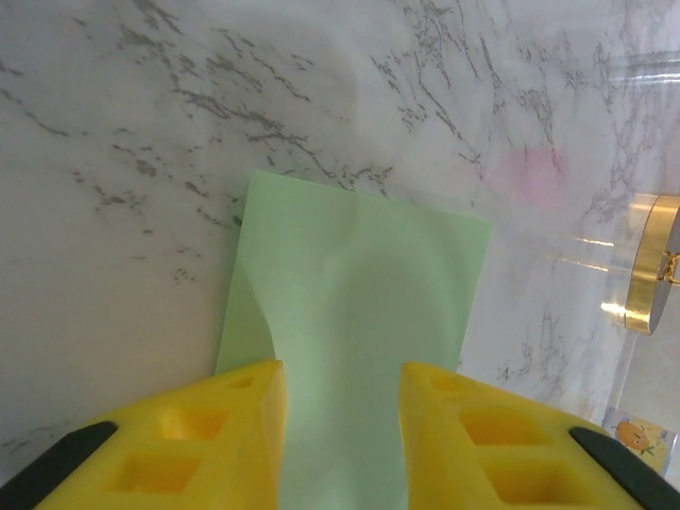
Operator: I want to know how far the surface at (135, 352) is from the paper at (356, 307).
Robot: roughly 0.055 m
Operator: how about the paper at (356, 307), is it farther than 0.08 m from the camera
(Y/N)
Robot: Y
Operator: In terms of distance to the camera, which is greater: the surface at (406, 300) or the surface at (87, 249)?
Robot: Probably the surface at (406, 300).
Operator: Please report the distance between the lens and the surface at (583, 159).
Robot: Estimated at 0.223 m.
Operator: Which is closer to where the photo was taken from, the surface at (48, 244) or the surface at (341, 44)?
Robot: That would be the surface at (48, 244).
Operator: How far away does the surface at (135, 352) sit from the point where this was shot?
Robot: About 0.071 m.
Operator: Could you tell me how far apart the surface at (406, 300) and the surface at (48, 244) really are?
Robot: 0.091 m
